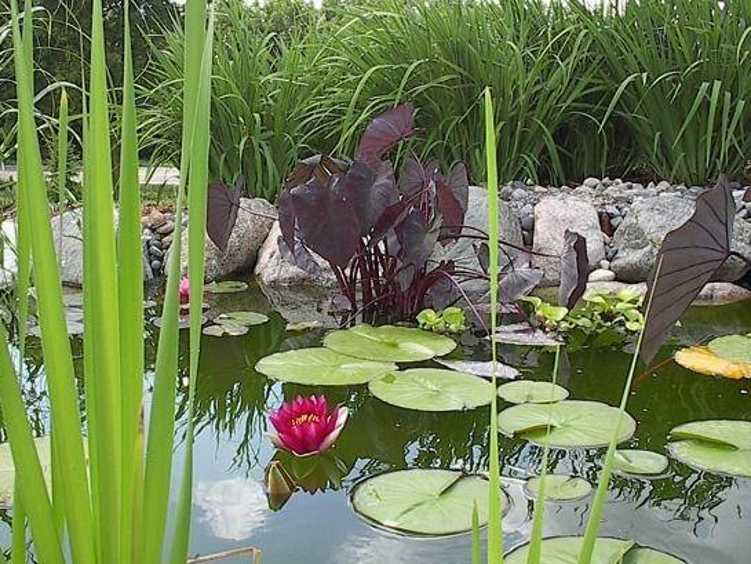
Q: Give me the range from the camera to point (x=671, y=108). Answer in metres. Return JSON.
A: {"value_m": 4.44}
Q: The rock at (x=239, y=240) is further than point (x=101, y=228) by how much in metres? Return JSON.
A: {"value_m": 2.82}
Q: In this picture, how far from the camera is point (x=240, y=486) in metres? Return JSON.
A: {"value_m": 2.09}
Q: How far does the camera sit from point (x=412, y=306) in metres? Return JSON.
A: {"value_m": 3.10}
